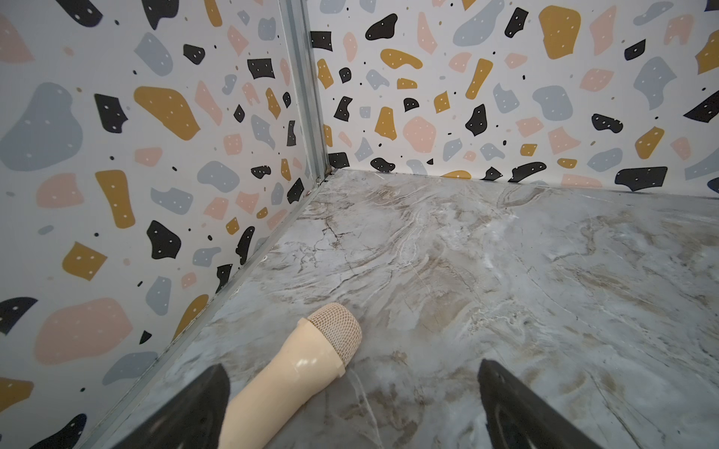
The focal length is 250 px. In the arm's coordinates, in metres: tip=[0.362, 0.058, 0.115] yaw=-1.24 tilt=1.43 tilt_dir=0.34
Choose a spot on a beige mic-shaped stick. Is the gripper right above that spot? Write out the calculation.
Beige mic-shaped stick: at (307, 370)
Spot straight below the gripper: below the picture
Error right in the picture: about -0.037 m
Error up in the picture: about 0.040 m
Picture right, in the arm's axes = (cos(yaw), sin(yaw)) = (cos(-1.24), sin(-1.24)) = (0.325, -0.946)
Picture up, in the arm's axes = (-sin(yaw), cos(yaw)) = (0.946, 0.325)
Move = error right * picture right + error up * picture up = -0.037 * (0.325, -0.946) + 0.040 * (0.946, 0.325) = (0.026, 0.048) m
Target = tip + move = (0.362, 0.058) + (0.026, 0.048) = (0.388, 0.106) m
Distance to move = sqrt(0.026^2 + 0.048^2) = 0.055 m
Lined up (within 0.02 m)? 0.055 >= 0.02, so no
